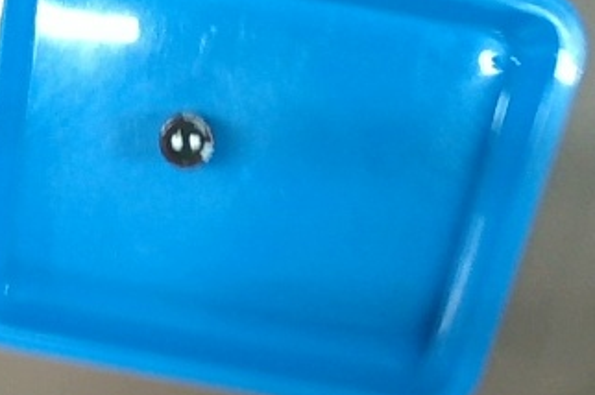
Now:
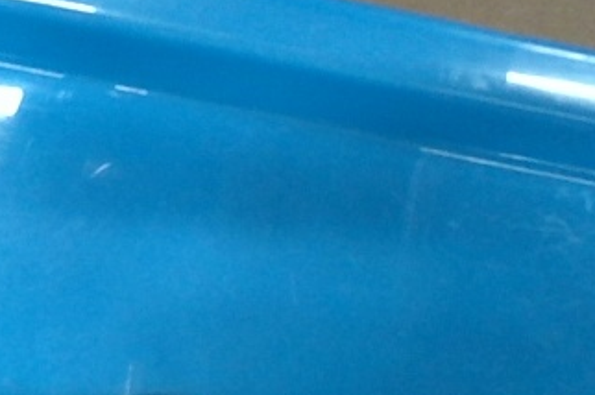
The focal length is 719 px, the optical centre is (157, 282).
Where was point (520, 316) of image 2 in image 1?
[342, 68]
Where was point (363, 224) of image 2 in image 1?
[272, 28]
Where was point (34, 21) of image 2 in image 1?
out of view
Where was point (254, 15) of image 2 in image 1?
out of view
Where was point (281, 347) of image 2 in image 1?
[240, 85]
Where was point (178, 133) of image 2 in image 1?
out of view
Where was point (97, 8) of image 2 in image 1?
out of view
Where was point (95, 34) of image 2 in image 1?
out of view
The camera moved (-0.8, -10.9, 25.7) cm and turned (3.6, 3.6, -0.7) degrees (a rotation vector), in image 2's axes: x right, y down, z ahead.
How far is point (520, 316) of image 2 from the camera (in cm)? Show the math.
Match in image 1: (342, 68)
Lens distortion: small
With the camera's turn undone = (342, 68) rotated by (-3.6, -3.6, 0.7) degrees = (294, 121)
Disparity in x = 294 - 520 = -226 px
Pixels from centre = 294 - 157 = 137 px
Depth = (focal length × move right - pixels from centre × move ahead) / disparity = (719 × (-0.8) - 137 × 25.7) / (-226) = (-575.2 - 3520.9) / (-226) = -4096.1 / (-226) = 18.1 cm
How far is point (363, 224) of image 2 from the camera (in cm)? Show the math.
Match in image 1: (272, 28)
Lens distortion: small
With the camera's turn undone = (272, 28) rotated by (-3.6, -3.6, 0.7) degrees = (227, 81)
Disparity in y = 81 - 224 = -143 px
Pixels from centre = 81 - 282 = -201 px
Depth = (focal length × move down - pixels from centre × move ahead) / disparity = (719 × (-10.9) - (-201) × 25.7) / (-143) = (-7837.1 - (-5165.7)) / (-143) = -2671.4 / (-143) = 18.7 cm
